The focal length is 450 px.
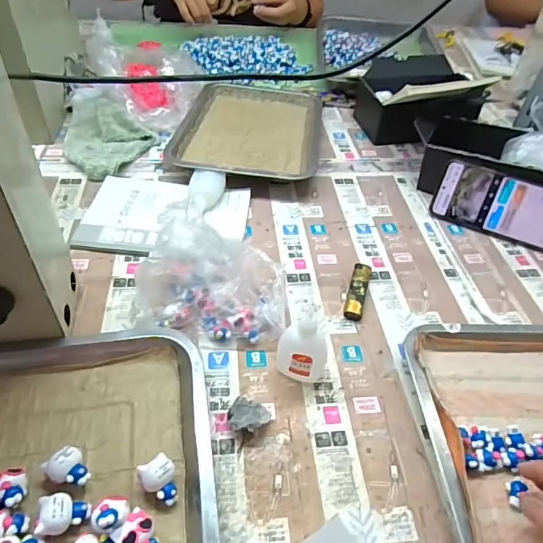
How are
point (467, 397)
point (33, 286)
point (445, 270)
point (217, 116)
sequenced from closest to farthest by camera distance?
point (33, 286), point (467, 397), point (445, 270), point (217, 116)

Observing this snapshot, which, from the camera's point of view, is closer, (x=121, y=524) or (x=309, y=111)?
(x=121, y=524)

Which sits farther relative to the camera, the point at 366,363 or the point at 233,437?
the point at 366,363

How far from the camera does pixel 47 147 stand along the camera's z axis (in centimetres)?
65.7

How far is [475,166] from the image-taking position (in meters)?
0.574

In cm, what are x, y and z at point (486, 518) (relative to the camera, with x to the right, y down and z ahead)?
(16.4, 18.9, 34.3)

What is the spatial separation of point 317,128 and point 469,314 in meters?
0.400

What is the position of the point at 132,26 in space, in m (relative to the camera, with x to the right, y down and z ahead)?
(-0.312, -0.550, 1.005)

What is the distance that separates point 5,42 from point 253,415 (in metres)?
0.521

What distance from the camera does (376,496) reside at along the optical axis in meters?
0.350

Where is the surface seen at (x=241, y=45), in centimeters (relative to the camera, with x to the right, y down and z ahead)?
(-5.9, -44.4, 88.1)

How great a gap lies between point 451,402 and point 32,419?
0.363 meters

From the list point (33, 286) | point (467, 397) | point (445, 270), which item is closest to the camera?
point (33, 286)

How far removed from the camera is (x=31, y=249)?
1.098 ft

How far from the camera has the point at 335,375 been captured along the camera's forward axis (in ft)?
1.388

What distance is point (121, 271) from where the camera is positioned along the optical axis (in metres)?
0.496

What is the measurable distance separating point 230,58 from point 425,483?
2.577 feet

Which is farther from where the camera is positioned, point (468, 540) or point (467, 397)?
point (467, 397)

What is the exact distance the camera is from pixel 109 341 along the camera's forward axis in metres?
0.415

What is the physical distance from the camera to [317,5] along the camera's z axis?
1125mm

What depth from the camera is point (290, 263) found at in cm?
52.2

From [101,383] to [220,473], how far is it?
132mm

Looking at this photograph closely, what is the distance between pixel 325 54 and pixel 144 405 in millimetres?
791
